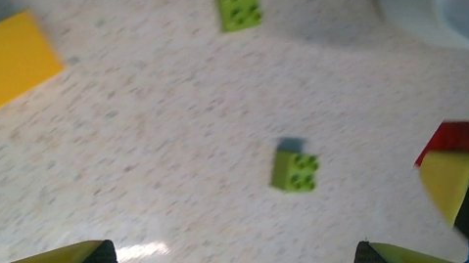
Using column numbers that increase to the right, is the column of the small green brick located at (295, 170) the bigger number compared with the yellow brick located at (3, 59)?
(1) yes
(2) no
1
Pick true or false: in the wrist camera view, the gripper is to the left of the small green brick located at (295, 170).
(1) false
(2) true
2
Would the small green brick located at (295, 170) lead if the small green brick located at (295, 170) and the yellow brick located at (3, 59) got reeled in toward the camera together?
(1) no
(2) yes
1
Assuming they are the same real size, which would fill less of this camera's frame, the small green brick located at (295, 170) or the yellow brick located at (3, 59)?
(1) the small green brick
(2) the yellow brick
1
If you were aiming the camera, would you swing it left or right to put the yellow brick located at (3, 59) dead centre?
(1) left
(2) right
1
